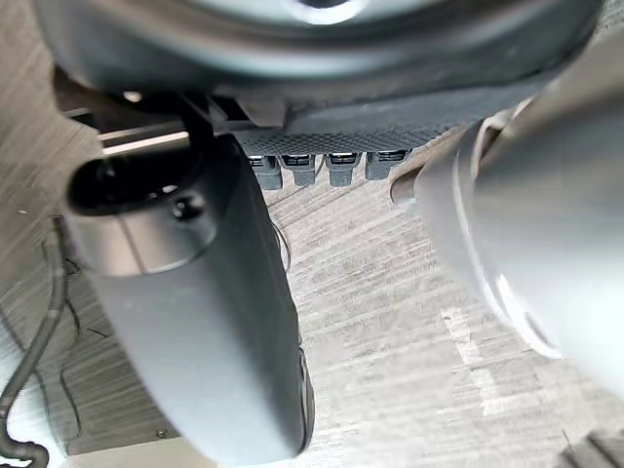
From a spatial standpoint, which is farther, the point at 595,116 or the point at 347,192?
the point at 347,192

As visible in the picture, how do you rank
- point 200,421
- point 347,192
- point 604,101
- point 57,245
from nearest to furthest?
point 200,421
point 604,101
point 347,192
point 57,245

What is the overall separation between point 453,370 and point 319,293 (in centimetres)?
35.7

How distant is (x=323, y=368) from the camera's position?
0.792 meters

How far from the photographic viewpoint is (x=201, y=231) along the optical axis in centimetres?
4.9

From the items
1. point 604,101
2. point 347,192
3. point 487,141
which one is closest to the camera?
point 604,101

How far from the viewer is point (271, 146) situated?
3.65 inches

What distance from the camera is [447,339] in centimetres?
66.4

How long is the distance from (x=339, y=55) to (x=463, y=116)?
0.033 meters

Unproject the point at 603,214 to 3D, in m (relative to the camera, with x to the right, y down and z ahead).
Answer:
(0.094, -0.007, 0.096)

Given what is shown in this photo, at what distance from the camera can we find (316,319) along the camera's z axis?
747 millimetres

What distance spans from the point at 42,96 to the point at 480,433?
54.63 inches

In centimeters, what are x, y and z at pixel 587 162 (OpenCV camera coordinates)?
(9.4, -2.6, 10.2)

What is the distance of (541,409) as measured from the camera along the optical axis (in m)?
0.651

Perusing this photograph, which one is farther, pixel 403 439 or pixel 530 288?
pixel 403 439

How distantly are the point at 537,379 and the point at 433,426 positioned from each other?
277 mm

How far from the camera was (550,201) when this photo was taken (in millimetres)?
113

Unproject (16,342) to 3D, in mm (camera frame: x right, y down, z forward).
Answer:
(-1237, 437, 1184)

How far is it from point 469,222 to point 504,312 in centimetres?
5.2

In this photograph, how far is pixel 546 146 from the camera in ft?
0.386

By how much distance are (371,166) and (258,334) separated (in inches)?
3.72

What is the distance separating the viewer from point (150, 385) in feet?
0.197

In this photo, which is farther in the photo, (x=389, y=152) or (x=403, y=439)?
(x=403, y=439)
